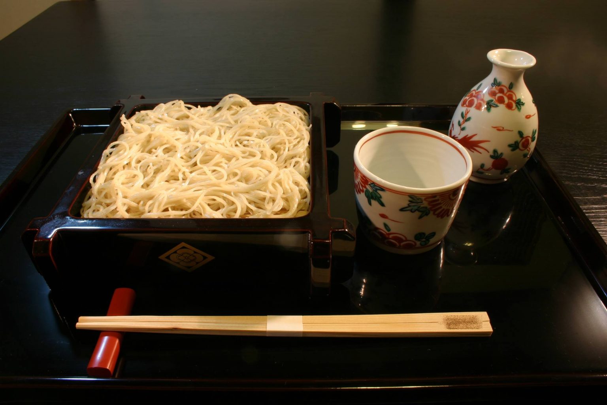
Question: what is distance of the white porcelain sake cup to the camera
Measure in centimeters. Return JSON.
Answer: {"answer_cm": 37.7}

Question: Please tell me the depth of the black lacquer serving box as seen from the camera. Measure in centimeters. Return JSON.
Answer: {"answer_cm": 32.8}

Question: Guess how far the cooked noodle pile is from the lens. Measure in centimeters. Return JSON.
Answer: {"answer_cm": 40.3}

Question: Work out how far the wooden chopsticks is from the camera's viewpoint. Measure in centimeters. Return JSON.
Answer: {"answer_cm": 32.8}

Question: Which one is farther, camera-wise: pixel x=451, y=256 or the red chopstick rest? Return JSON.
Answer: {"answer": "pixel x=451, y=256"}

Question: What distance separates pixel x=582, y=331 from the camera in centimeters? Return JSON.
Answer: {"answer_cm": 33.5}

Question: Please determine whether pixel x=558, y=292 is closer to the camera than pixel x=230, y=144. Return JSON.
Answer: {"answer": true}

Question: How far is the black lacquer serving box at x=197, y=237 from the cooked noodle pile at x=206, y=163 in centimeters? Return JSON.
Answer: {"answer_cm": 9.0}

